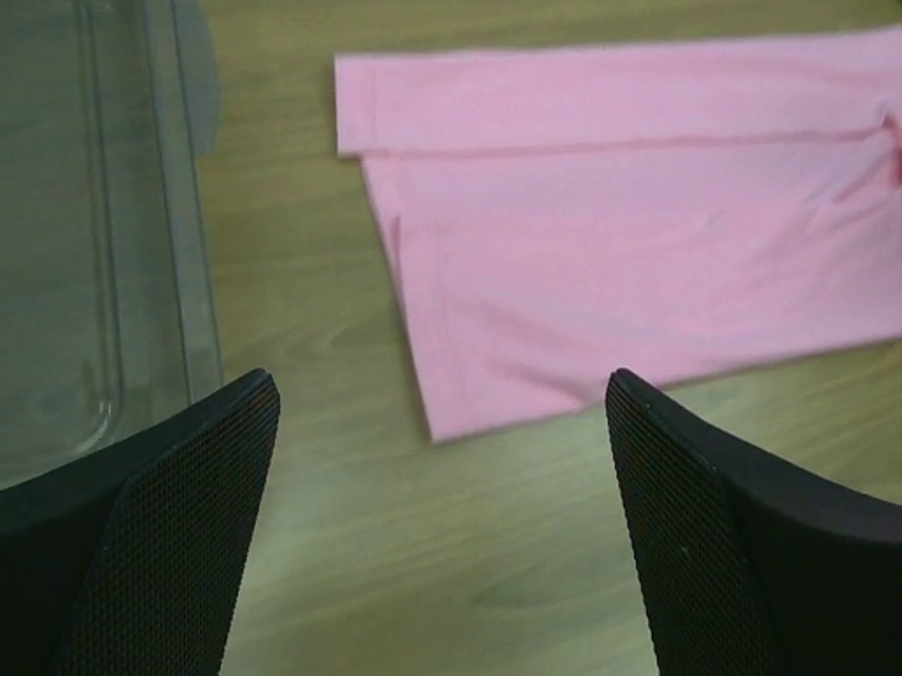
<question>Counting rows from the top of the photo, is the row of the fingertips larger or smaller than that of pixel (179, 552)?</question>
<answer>smaller</answer>
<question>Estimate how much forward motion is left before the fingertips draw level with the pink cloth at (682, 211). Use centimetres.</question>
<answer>roughly 24 centimetres</answer>
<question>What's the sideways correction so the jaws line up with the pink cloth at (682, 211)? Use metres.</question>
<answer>right: 0.14 metres</answer>
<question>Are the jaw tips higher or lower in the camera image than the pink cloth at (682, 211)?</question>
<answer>lower</answer>
